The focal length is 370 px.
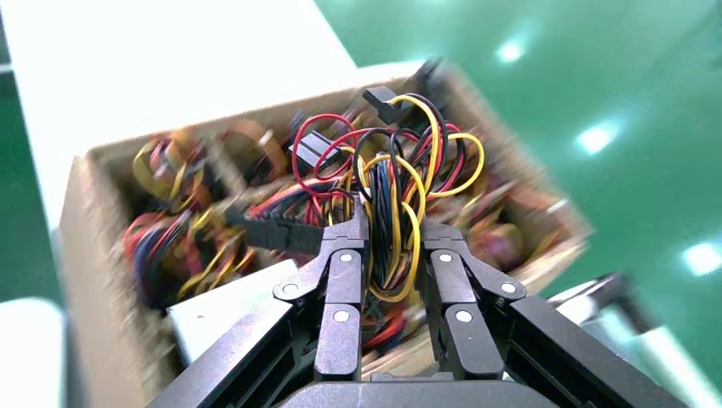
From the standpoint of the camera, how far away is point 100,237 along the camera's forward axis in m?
0.27

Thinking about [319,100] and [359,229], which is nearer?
[359,229]

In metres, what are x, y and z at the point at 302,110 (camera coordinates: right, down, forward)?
(-0.066, -0.106, 0.406)

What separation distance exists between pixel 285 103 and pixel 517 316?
352 mm

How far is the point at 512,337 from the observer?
95 millimetres

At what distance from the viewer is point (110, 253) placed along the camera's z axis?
266 mm

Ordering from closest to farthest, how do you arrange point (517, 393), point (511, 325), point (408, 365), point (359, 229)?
point (517, 393) → point (511, 325) → point (359, 229) → point (408, 365)

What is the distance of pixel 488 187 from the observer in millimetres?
409

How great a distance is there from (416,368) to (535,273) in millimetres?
144

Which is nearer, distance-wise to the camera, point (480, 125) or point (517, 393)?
point (517, 393)

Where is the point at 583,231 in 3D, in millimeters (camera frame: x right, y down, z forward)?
(225, 24, 378)

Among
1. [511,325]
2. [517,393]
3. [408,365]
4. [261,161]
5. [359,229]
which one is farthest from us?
[261,161]

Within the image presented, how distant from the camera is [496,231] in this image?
0.35 metres

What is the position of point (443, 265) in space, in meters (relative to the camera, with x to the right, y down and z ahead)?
(0.023, 0.017, 0.109)

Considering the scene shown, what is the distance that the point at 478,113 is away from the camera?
427 millimetres

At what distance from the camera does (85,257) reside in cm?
28.7

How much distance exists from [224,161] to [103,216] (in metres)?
0.11

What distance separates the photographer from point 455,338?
0.266 feet

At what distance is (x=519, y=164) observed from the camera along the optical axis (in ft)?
1.33

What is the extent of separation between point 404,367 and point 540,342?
8.74 inches

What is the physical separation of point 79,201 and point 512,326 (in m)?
0.34

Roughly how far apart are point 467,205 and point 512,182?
0.242ft

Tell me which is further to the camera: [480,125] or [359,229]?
[480,125]
